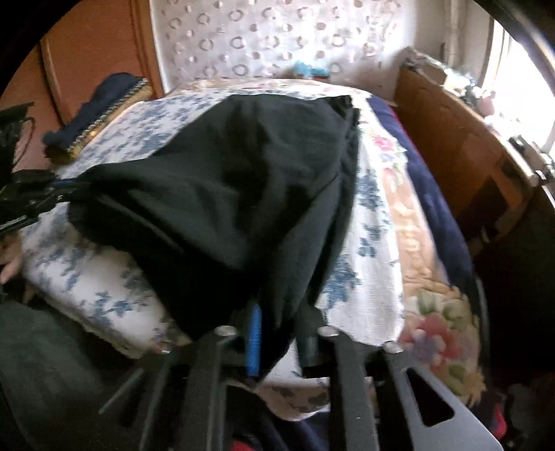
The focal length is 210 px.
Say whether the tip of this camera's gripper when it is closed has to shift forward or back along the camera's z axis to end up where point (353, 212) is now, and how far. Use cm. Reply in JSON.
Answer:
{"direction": "forward", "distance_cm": 4.2}

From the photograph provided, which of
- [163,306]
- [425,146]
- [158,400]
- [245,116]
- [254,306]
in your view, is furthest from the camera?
[425,146]

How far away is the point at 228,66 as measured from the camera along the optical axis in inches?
62.09

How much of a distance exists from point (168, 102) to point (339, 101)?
333 millimetres

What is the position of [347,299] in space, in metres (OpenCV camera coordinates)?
(0.043, 0.040, 0.130)

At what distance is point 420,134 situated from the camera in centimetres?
125.7

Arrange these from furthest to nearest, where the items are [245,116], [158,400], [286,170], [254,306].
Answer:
[245,116], [286,170], [254,306], [158,400]

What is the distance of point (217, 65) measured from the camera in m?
1.560

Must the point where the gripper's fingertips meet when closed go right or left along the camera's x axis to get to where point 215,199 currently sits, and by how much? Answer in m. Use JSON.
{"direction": "left", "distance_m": 0.046}

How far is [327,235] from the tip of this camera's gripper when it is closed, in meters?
0.050

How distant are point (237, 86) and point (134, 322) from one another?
4.924 feet

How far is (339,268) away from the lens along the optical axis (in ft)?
0.467

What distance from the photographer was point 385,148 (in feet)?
2.332

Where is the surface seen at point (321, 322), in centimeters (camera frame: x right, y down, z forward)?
(1.8, 3.7, 8.7)

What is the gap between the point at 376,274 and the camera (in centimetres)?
14.0

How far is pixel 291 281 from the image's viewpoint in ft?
0.359

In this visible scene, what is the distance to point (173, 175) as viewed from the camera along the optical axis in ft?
0.509

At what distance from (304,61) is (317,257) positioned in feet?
6.944

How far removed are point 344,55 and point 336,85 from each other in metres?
0.612

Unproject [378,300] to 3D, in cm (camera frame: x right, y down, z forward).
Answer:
(6.6, 4.2, 13.0)

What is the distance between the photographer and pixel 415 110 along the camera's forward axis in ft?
4.155

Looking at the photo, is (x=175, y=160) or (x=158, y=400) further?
(x=175, y=160)

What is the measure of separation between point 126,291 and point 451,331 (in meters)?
0.514

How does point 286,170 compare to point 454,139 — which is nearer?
point 286,170

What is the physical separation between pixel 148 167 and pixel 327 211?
0.148 metres

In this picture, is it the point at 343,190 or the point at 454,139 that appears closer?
the point at 343,190

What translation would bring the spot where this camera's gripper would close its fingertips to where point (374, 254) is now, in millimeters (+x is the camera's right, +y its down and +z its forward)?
(68, -23, 20)
